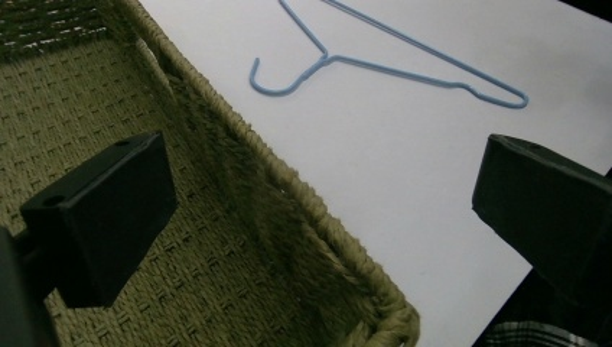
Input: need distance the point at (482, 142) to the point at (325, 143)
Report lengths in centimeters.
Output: 15.3 cm.
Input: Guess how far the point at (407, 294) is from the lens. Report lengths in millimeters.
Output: 205 mm.
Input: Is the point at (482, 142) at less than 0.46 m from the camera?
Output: Yes.
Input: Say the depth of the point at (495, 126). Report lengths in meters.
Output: 0.312 m.
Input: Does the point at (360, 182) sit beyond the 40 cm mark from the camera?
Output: No.
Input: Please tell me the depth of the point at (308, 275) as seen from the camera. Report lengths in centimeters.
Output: 12.8 cm.
